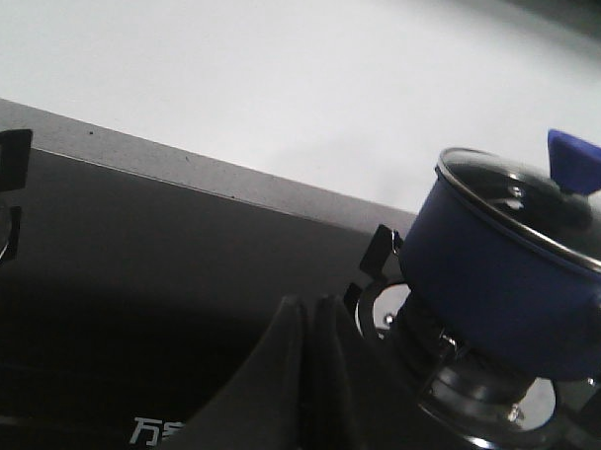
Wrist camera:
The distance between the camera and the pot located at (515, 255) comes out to 10.9 inches.
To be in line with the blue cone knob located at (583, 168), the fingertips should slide 6.6 inches to the right.
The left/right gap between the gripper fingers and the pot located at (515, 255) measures 4.6 inches to the right.
